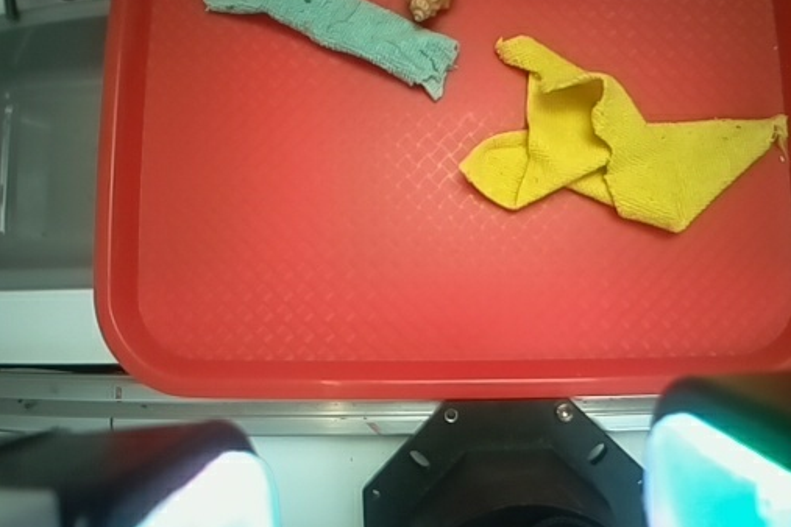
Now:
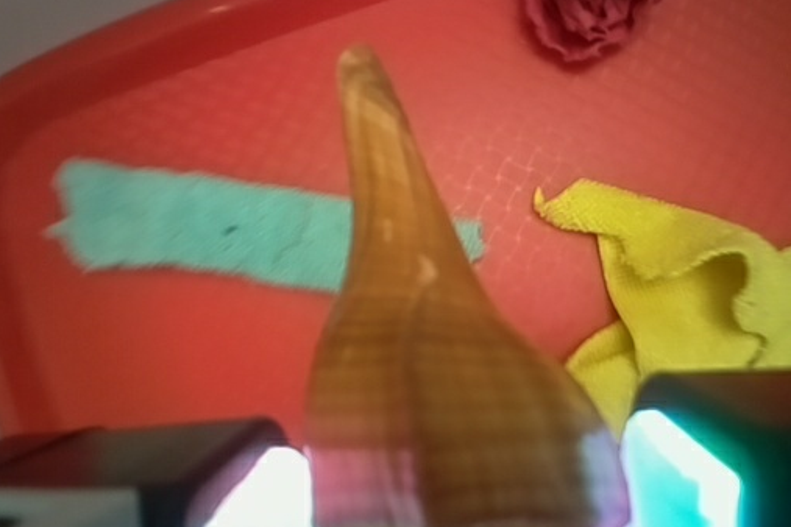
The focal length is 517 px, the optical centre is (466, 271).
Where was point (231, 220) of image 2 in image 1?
out of view
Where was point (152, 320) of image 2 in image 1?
[236, 48]
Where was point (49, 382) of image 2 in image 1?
[151, 69]
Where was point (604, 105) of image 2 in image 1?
[558, 6]
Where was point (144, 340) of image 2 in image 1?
[226, 59]
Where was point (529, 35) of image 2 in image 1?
out of view
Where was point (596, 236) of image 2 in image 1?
[528, 74]
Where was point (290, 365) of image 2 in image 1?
[312, 98]
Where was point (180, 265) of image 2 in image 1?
[267, 18]
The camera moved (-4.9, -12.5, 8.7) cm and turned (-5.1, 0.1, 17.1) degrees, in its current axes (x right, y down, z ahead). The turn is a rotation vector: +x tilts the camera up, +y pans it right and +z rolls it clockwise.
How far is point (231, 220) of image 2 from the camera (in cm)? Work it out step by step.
Match in image 1: out of view, so can't triangulate
Depth by eye ≈ 17.6 cm
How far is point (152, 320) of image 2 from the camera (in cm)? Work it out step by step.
Match in image 1: (236, 48)
Lens distortion: too large to triangulate
Depth by eye ≈ 18.5 cm
